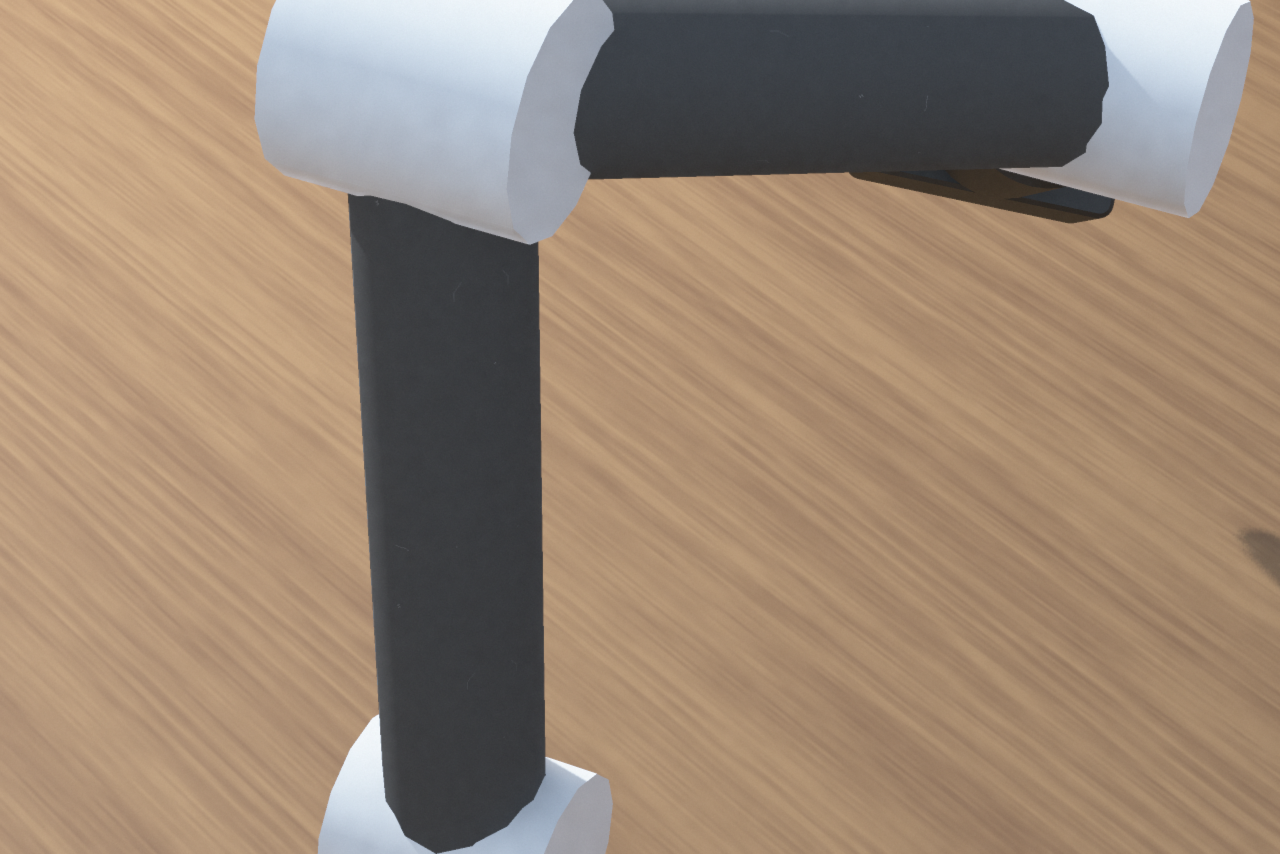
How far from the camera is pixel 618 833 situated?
1.157 meters

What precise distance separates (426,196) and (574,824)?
25.4 cm

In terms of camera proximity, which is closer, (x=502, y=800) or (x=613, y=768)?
(x=502, y=800)

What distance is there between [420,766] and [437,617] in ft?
0.207

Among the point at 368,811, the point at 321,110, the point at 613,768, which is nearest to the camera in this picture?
the point at 321,110

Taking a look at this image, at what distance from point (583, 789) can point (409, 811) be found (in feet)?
0.177

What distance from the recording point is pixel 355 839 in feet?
3.233

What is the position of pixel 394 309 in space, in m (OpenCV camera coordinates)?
(-0.064, -0.030, 0.846)

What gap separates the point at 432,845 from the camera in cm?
97.5

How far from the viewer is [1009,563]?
1269 millimetres

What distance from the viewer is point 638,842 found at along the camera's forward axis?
1.154m

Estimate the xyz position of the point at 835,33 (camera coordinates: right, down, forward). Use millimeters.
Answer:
(52, -105, 872)

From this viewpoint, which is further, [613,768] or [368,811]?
[613,768]

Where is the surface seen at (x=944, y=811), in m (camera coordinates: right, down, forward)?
(0.109, 0.137, 1.168)

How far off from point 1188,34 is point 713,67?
0.157 m

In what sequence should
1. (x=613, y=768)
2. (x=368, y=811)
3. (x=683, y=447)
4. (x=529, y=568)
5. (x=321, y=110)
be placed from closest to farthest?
1. (x=321, y=110)
2. (x=529, y=568)
3. (x=368, y=811)
4. (x=613, y=768)
5. (x=683, y=447)

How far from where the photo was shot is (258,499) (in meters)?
1.292

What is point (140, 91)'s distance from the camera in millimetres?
1509

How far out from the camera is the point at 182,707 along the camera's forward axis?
1.203 m

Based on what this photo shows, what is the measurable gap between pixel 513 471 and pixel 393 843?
15.2cm

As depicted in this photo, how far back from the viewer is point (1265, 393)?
4.430 ft

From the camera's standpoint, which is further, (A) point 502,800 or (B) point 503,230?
(A) point 502,800
